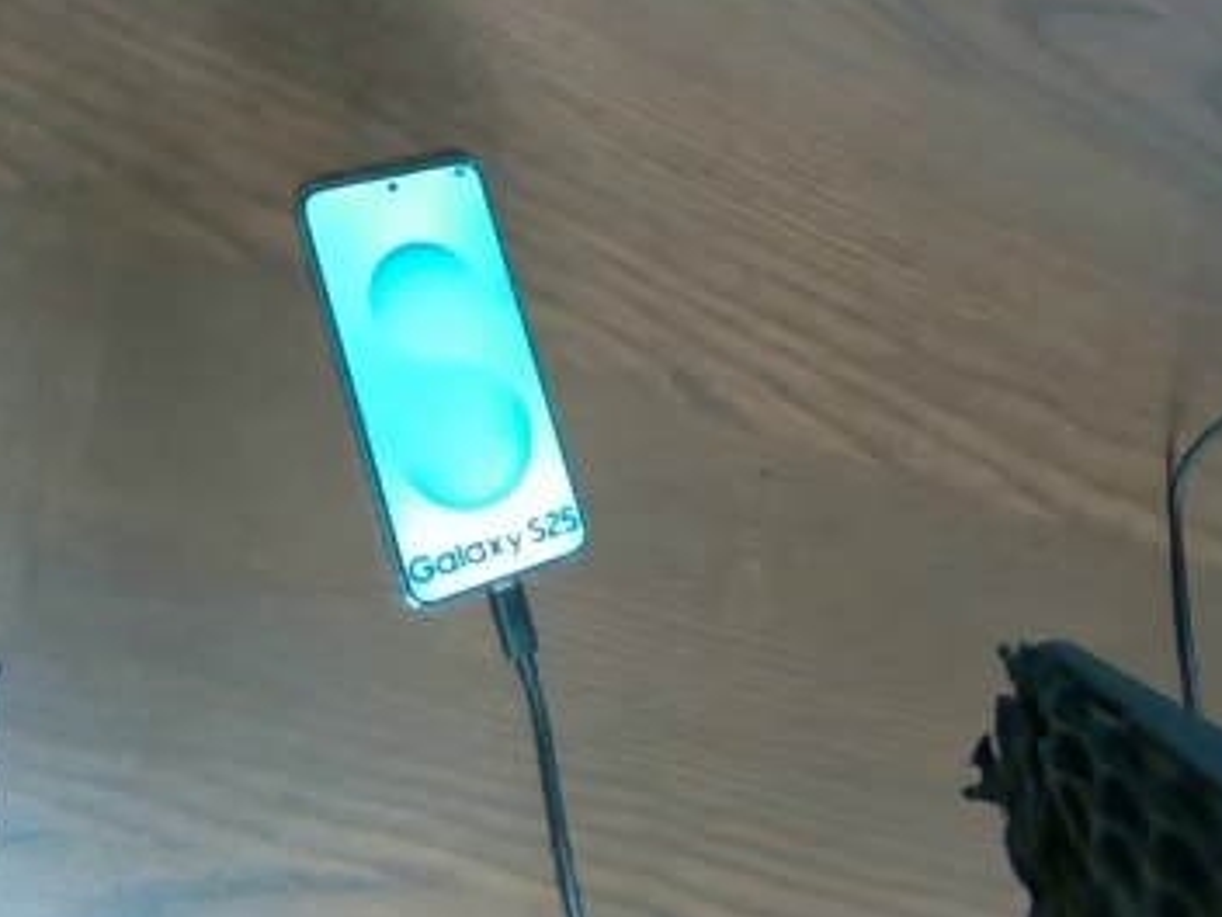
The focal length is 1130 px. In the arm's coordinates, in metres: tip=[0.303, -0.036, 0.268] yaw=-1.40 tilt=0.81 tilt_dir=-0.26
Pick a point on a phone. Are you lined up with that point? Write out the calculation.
Phone: pixel (456, 425)
Where the gripper would land if it went straight down: (118, 627)
Offset right in the picture ≈ 0.103 m
Offset up in the picture ≈ 0.067 m
Picture right, in the arm's axes = (cos(yaw), sin(yaw)) = (cos(-1.40), sin(-1.40)) = (0.170, -0.985)
Picture up, in the arm's axes = (-sin(yaw), cos(yaw)) = (0.985, 0.170)
Move = offset right * picture right + offset up * picture up = 0.103 * (0.170, -0.985) + 0.067 * (0.985, 0.170) = (0.084, -0.090) m
New position = tip + move = (0.303, -0.036) + (0.084, -0.090) = (0.387, -0.126) m
Length of the move = sqrt(0.084^2 + (-0.090)^2) = 0.123 m
Lined up (within 0.02 m)? 0.123 >= 0.02, so no
